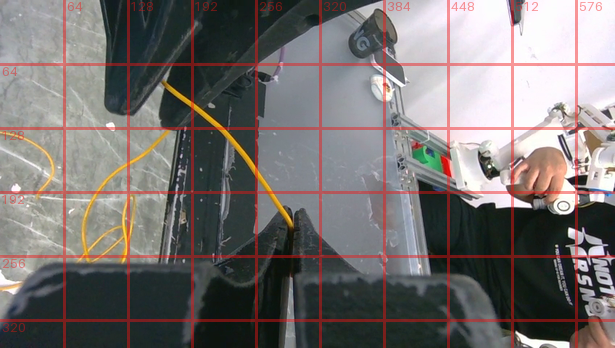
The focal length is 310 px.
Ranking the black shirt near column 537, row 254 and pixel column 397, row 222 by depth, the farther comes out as the black shirt near column 537, row 254.
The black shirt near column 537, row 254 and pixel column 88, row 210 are 39.9 inches apart.
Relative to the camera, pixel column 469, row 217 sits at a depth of 38.7 inches.
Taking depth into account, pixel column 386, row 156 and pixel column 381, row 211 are 5.7 inches apart.
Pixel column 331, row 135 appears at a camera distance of 24.0 inches.
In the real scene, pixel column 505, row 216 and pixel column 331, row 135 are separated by 27.9 inches, point to point.
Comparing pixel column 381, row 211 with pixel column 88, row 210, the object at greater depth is pixel column 381, row 211.
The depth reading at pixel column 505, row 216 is 38.2 inches.
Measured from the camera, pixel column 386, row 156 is 28.6 inches away.
